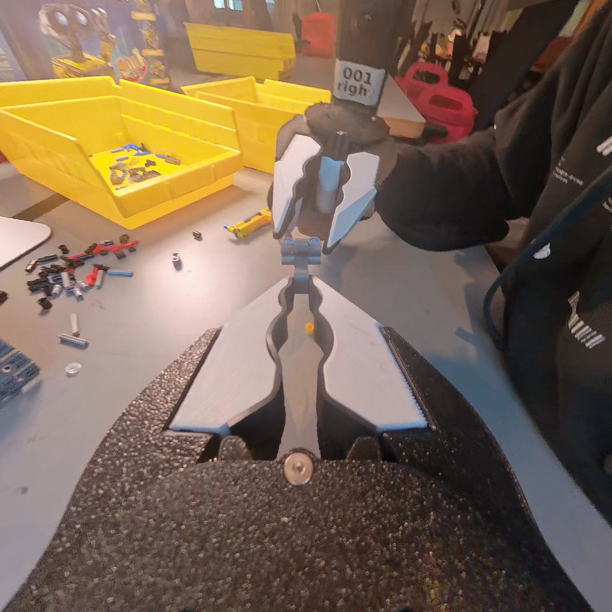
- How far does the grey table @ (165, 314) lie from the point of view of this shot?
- 236 mm.
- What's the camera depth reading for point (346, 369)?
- 80 mm.
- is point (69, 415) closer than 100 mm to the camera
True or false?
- False.
